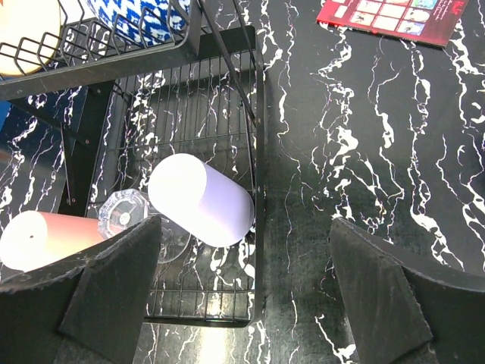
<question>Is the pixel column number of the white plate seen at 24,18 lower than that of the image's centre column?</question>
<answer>yes</answer>
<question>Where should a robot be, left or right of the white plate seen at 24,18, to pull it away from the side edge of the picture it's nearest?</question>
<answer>right</answer>
